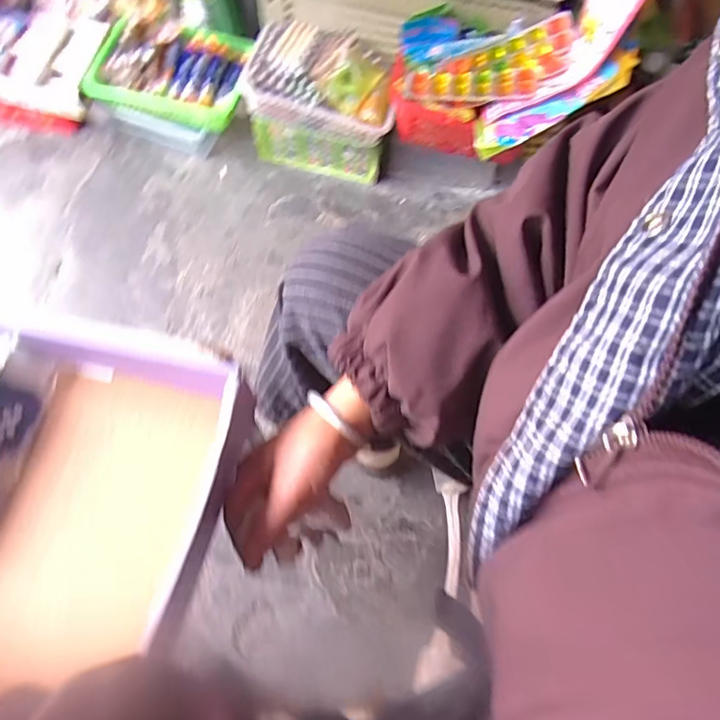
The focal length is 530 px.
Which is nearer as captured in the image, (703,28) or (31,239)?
(703,28)

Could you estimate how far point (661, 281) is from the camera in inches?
7.03

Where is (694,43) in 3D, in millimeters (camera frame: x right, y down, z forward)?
(572, -544, 895)

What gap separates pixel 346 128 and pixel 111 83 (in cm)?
44.0

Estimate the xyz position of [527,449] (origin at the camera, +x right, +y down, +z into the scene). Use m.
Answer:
(0.069, 0.037, 0.222)

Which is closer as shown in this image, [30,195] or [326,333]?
[326,333]

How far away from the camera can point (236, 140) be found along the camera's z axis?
995mm

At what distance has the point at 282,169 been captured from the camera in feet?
3.345

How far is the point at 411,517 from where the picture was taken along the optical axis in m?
0.825

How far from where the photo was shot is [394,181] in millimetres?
1005

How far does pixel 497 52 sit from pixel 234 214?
53.6cm

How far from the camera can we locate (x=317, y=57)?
910 millimetres

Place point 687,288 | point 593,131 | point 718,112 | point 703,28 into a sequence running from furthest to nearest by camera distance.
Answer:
point 703,28, point 593,131, point 718,112, point 687,288

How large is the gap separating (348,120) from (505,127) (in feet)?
0.878

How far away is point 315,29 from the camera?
36.06 inches

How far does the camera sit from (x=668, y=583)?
0.167 m

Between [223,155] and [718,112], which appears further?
[223,155]

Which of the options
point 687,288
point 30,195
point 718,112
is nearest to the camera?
point 687,288

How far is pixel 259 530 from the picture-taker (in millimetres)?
367

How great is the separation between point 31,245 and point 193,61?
51.3cm

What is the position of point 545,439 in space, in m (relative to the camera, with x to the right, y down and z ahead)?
(0.074, 0.031, 0.214)

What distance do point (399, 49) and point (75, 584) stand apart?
3.033 ft

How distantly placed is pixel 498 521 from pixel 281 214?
0.846 m
